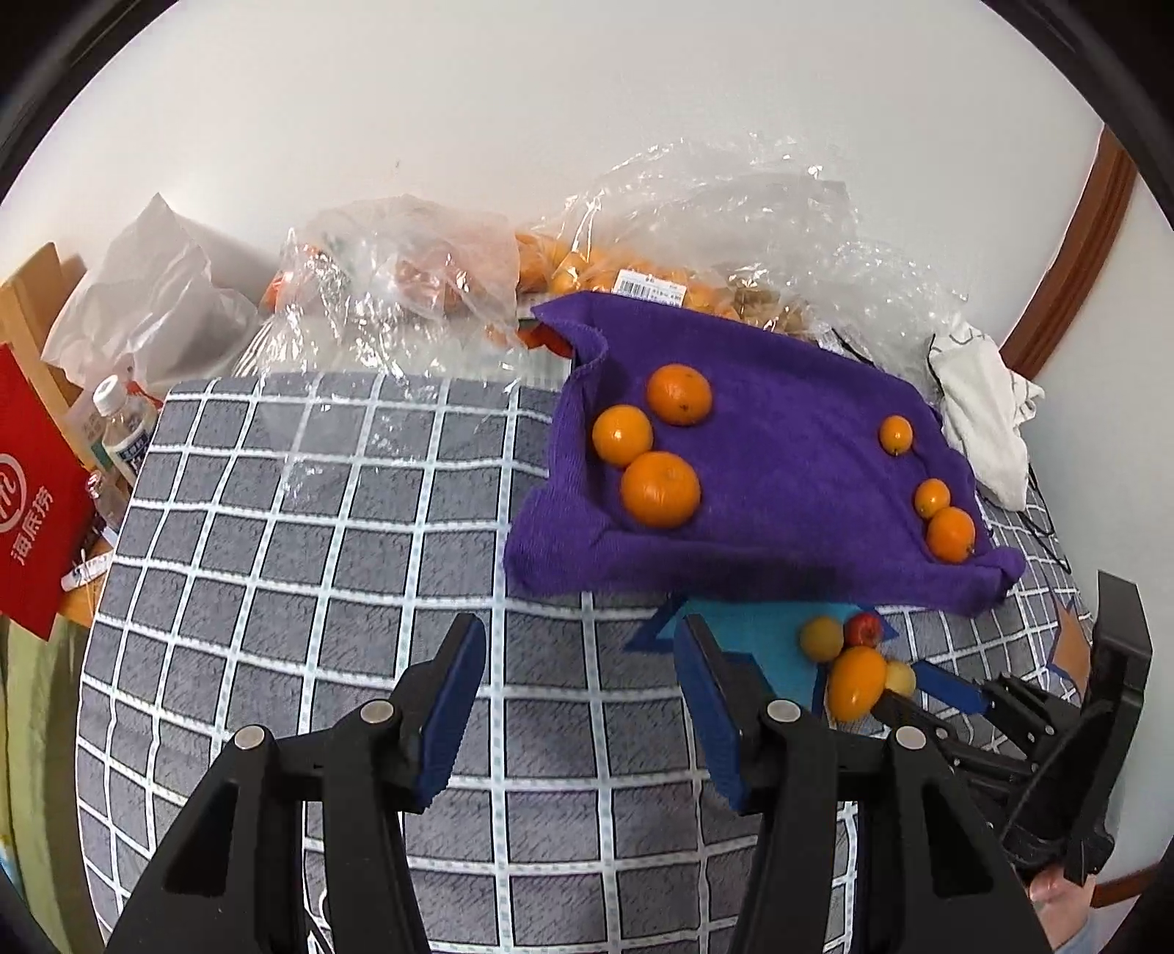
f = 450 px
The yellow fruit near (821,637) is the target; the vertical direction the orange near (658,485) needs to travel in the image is down.
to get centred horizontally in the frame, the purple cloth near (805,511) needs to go left.
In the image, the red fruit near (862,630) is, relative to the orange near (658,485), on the right.
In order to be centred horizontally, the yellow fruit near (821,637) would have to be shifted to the left.
